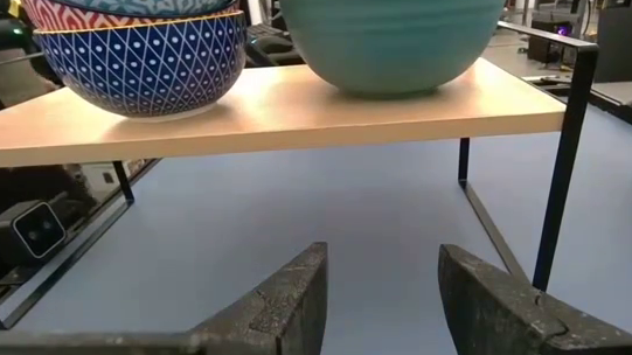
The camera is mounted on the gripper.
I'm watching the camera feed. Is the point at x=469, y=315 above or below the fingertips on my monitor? below
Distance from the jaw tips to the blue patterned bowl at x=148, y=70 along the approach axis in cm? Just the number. 14
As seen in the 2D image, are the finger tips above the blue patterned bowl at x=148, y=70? no
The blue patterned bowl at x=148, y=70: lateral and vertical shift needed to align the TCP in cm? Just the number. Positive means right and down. [-13, -5]
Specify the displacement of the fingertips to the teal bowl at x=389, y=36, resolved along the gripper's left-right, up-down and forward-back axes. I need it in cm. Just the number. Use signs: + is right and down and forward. [1, -6, 14]
